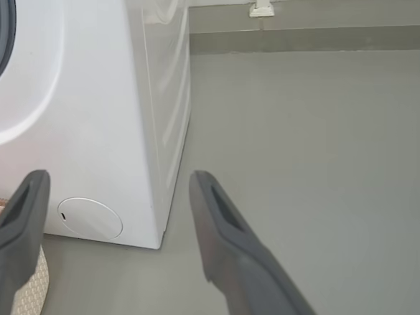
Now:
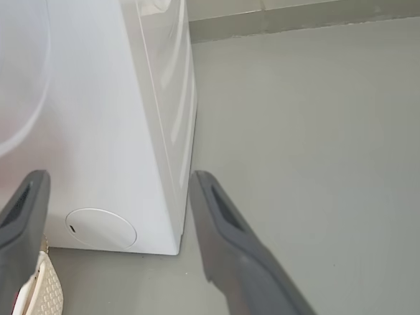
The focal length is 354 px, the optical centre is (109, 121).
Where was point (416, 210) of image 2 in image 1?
[381, 228]
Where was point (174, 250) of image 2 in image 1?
[156, 245]
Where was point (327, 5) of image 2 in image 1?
[322, 31]
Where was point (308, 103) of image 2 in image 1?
[294, 122]
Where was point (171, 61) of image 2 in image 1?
[169, 70]
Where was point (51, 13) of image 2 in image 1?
[66, 17]
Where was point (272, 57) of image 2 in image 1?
[266, 75]
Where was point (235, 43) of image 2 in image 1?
[233, 59]
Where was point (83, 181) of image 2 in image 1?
[78, 172]
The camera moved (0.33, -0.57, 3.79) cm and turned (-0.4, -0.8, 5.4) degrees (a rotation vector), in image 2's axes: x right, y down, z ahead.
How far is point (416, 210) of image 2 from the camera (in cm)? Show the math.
Same point in image 1: (381, 228)
Lens distortion: too large to triangulate
Estimated depth ~ 46.1 cm
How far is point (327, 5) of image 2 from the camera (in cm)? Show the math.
Same point in image 1: (322, 31)
Lens distortion: small
With the camera's turn undone = (322, 31) rotated by (0.4, 0.8, -5.4) degrees = (320, 7)
Disparity in x = 320 - 327 = -7 px, too small to triangulate
Estimated depth ~ 84.7 cm
